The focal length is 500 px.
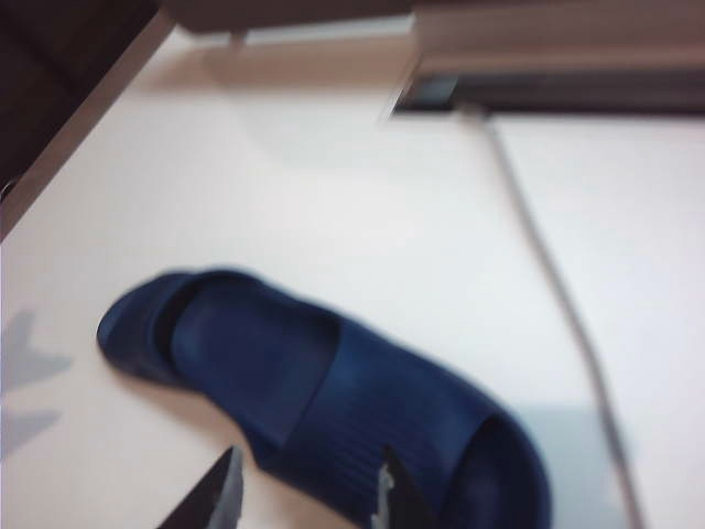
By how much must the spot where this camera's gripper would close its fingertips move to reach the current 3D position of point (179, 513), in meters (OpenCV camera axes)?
(-0.018, 0.001, -0.020)

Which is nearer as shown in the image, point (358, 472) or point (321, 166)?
point (358, 472)

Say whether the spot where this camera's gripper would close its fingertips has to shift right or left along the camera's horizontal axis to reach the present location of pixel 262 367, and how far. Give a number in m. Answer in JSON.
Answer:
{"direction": "left", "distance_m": 0.058}

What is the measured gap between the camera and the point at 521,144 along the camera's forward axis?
0.44 meters

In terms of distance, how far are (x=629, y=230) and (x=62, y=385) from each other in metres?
0.53

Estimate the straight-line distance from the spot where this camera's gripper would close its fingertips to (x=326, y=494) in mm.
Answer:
190

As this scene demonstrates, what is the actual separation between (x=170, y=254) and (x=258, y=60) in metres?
0.33

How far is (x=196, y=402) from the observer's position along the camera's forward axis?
427mm

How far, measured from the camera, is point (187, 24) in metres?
0.75

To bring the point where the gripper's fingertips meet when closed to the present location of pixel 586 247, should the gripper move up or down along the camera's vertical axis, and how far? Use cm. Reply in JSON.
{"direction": "up", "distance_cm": 4.8}

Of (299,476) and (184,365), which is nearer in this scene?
(299,476)

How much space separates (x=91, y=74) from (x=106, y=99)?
25.6cm

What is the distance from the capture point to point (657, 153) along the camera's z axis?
38.4 centimetres

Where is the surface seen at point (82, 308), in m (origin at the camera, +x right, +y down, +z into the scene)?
(-0.307, 0.050, 0.559)

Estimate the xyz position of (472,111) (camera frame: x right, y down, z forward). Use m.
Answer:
(0.110, -0.147, 0.490)

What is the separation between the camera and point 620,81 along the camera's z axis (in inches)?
17.30

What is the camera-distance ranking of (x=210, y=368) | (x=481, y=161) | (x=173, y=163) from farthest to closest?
(x=173, y=163)
(x=481, y=161)
(x=210, y=368)

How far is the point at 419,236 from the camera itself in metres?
0.43

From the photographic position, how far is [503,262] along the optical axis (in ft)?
1.26

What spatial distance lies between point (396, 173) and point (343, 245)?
9.0 cm

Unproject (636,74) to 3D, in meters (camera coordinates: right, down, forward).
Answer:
(0.241, -0.164, 0.438)

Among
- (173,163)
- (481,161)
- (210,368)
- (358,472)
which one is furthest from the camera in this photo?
(173,163)

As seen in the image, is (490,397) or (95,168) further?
(95,168)

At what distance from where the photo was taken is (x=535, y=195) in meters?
0.41

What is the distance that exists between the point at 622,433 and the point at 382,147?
13.16 inches

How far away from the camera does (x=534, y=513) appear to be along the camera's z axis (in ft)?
0.88

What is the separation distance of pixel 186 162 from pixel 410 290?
15.03 inches
